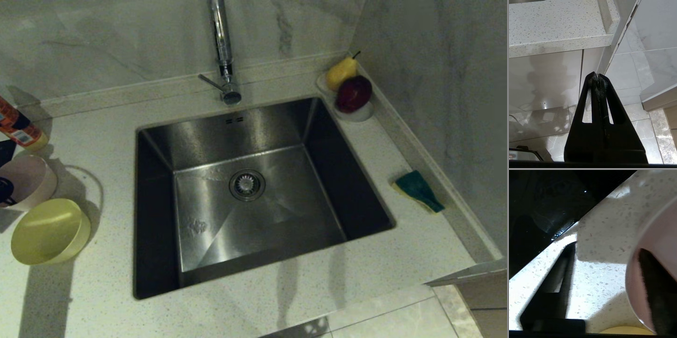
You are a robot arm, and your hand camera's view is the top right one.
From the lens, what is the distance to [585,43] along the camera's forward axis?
11.53 inches

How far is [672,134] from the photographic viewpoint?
111.8 centimetres

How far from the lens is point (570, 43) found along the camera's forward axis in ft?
0.931

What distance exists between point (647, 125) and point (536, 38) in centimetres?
104.2

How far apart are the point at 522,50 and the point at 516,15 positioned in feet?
0.229

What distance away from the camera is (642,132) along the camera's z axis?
1085 mm

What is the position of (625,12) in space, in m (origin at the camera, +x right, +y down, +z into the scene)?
(0.048, -0.108, 0.229)

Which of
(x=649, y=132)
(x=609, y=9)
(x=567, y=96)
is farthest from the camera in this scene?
(x=649, y=132)

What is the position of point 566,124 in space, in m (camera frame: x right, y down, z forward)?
(-0.180, 0.271, 0.995)

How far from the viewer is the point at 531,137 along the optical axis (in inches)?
37.30

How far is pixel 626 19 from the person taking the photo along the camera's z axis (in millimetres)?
230

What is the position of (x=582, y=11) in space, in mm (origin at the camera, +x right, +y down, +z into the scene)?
(-21, -141, 292)

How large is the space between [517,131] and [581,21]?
91.1 cm

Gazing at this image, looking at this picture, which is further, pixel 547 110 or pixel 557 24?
pixel 547 110

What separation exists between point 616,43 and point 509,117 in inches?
36.90

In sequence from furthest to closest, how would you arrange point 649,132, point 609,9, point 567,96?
point 649,132 > point 567,96 > point 609,9

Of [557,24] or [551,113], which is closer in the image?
[557,24]

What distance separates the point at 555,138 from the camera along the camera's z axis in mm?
969

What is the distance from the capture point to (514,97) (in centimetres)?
61.8

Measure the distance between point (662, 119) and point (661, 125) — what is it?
0.158 ft

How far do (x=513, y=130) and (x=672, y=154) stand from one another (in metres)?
1.106

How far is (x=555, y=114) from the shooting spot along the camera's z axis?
0.997 m

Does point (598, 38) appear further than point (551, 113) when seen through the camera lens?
No
